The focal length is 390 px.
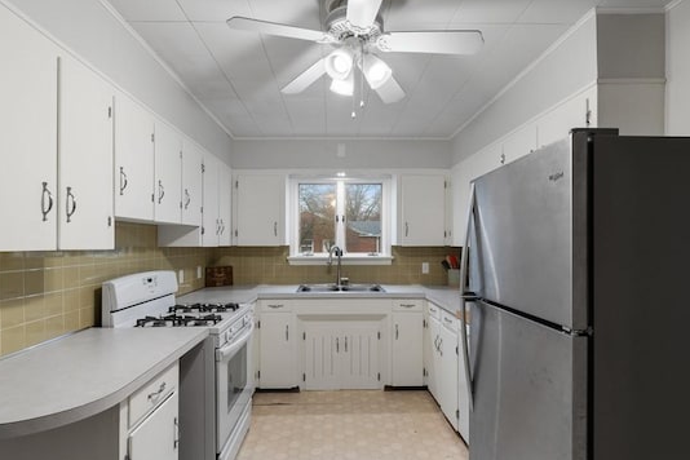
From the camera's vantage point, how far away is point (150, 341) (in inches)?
66.5

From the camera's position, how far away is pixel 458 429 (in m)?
2.58

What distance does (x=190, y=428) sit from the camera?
197 centimetres

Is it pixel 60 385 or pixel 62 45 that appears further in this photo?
pixel 62 45

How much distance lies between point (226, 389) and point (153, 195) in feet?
3.77

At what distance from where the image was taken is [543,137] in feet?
7.09

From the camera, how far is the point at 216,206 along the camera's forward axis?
10.8 ft

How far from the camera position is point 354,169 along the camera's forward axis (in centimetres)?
397

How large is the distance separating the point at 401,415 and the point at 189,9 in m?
2.93

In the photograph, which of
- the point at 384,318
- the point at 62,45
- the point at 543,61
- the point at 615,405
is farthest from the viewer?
the point at 384,318

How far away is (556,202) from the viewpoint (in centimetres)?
110

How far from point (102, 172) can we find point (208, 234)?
1.53 metres

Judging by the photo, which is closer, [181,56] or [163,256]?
[181,56]

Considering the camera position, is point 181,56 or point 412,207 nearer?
point 181,56

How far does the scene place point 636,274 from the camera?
1.03 meters

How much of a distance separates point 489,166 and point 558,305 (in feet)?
6.64

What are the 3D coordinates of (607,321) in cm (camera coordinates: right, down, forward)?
(69, 24, 103)

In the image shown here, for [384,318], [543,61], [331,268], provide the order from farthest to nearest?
[331,268] → [384,318] → [543,61]

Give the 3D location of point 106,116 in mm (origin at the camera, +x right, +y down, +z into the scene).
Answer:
(-1010, -476, 1643)

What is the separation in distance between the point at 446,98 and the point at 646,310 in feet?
7.27

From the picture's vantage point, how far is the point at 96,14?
5.49ft

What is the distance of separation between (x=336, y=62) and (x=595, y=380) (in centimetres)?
155

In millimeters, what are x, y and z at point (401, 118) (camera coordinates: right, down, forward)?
(477, -948, 3346)
